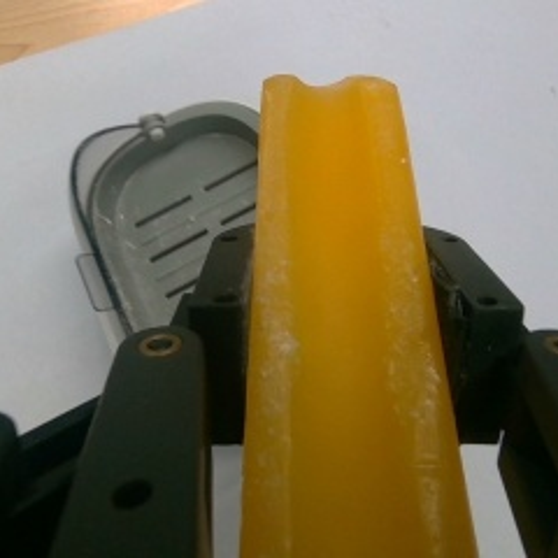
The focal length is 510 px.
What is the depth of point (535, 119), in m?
0.27
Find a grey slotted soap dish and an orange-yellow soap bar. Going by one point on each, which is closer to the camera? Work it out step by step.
Grey slotted soap dish: at (163, 180), depth ≈ 20.3 cm
Orange-yellow soap bar: at (354, 489), depth ≈ 6.8 cm
Depths: 6.8 < 20.3
Closer: orange-yellow soap bar
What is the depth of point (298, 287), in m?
0.09
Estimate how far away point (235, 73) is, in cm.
26.1
